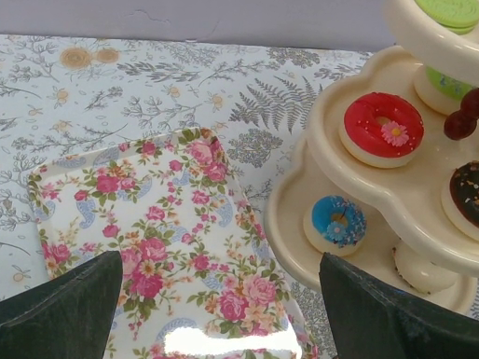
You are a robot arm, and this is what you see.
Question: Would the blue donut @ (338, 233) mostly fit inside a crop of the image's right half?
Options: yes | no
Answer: yes

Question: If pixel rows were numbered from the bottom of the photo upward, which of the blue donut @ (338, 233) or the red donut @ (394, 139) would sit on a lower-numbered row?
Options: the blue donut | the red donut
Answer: the blue donut

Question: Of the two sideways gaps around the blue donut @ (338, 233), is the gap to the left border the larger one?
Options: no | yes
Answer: yes

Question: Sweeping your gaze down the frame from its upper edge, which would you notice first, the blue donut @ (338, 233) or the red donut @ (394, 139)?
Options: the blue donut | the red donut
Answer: the red donut

